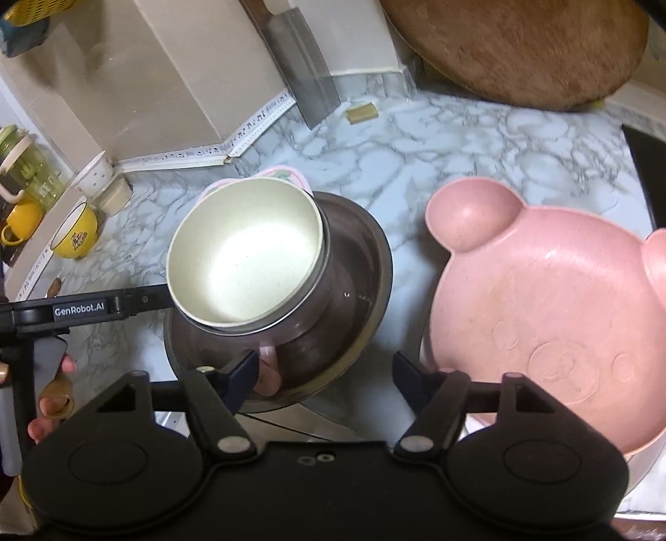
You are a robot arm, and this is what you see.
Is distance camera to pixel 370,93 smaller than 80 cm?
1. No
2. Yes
2.
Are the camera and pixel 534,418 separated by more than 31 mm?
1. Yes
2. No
1.
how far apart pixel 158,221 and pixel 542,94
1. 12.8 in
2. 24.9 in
2.
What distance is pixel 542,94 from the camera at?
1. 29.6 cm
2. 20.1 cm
1.
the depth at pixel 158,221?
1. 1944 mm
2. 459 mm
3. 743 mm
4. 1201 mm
2.
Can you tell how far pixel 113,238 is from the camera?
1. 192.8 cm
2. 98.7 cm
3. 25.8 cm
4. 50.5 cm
4.
